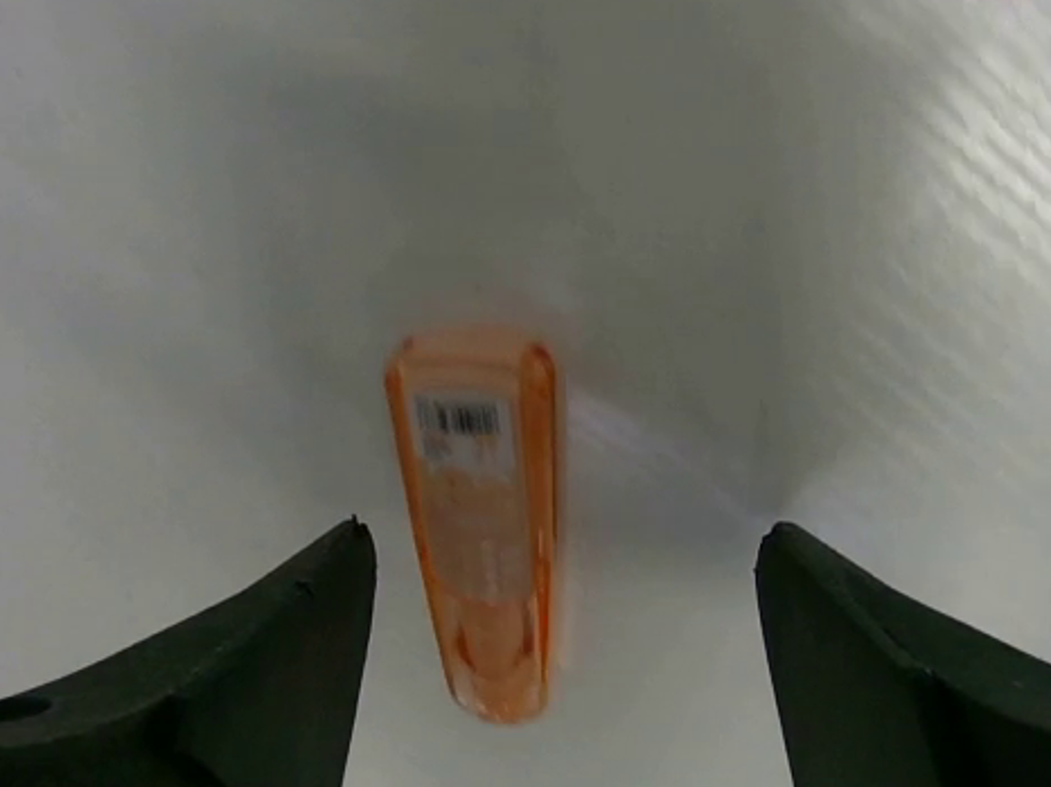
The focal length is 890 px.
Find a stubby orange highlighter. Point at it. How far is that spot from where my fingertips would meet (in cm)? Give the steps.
Where the fingertips would meet: pixel (565, 539), depth ≈ 14.9 cm
Stubby orange highlighter: pixel (472, 388), depth ≈ 13.7 cm
Ahead = object depth - fingertip depth = 13.7 - 14.9 = -1.2 cm
Right of the fingertips ≈ -1.4 cm
Down from the fingertips ≈ -2.5 cm
Total distance = √(ahead² + right² + down²) = √((-1.2)² + (-1.4)² + (-2.5)²) = 3.1 cm
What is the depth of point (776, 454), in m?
0.15
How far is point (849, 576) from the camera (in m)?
0.11
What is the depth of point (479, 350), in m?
0.14
